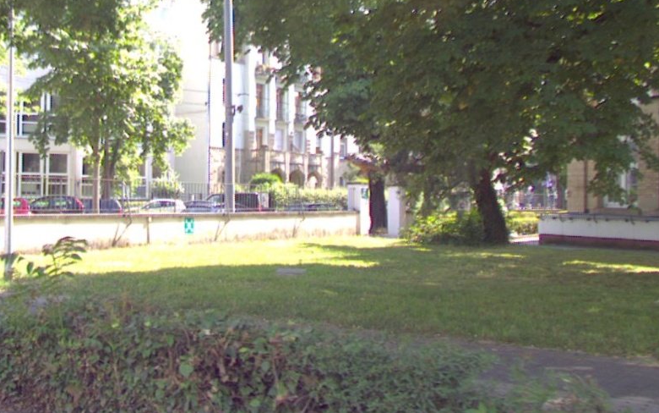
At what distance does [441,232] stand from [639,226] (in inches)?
190

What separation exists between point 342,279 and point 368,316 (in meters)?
4.25

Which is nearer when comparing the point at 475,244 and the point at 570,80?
the point at 570,80

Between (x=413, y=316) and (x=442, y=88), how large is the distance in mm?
4218

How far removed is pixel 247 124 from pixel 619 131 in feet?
193

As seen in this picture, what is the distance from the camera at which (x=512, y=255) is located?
66.4ft

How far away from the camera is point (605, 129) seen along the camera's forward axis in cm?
1161

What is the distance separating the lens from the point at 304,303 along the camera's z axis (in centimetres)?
984

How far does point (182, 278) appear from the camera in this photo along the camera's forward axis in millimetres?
12720

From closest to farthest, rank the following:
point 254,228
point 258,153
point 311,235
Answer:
point 254,228 < point 311,235 < point 258,153

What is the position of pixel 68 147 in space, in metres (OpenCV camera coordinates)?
(-15.43, -3.36, 48.43)

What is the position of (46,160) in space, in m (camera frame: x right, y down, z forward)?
(-15.60, -2.43, 44.76)

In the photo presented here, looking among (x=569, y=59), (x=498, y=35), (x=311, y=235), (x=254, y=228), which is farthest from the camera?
(x=311, y=235)

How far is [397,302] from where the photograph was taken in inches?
393

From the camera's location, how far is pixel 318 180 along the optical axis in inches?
3010

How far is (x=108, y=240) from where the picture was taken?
58.4 feet

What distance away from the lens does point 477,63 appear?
12.7m

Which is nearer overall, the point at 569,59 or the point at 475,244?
the point at 569,59

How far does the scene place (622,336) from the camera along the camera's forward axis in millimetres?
8073

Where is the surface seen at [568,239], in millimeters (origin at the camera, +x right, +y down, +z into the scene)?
(6447, 864, 25698)

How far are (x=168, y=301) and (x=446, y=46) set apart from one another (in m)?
4.98

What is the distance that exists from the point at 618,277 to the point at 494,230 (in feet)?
28.3

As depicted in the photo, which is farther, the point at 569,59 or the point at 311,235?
the point at 311,235
